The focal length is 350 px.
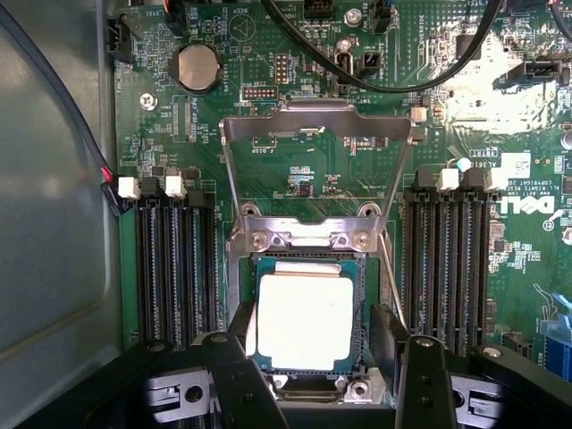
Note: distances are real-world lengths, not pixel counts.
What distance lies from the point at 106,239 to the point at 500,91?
0.193 m

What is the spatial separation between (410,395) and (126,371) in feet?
0.227

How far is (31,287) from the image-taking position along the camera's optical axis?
11.7cm

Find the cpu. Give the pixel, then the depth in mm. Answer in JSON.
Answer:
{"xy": [304, 307], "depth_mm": 159}

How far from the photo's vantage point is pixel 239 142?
0.165m

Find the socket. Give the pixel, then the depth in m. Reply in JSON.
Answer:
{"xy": [360, 304], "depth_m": 0.163}

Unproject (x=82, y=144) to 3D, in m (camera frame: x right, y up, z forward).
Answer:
(-0.085, 0.031, 0.146)

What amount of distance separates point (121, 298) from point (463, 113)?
0.183 metres

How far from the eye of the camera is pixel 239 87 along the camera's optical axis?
163 mm

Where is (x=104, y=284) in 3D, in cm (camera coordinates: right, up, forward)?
(-8.4, -3.1, 16.1)

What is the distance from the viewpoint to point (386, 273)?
6.43 inches

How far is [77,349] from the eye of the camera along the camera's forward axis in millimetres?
141

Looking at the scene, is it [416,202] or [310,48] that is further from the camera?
[416,202]

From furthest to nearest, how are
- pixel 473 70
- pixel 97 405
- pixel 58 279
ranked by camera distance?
1. pixel 473 70
2. pixel 58 279
3. pixel 97 405

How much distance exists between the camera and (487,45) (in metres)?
0.158

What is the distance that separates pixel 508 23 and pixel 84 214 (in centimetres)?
20.5

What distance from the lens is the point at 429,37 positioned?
6.24 inches

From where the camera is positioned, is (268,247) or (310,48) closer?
(310,48)

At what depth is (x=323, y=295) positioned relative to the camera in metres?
0.159

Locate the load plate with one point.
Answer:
[314, 109]
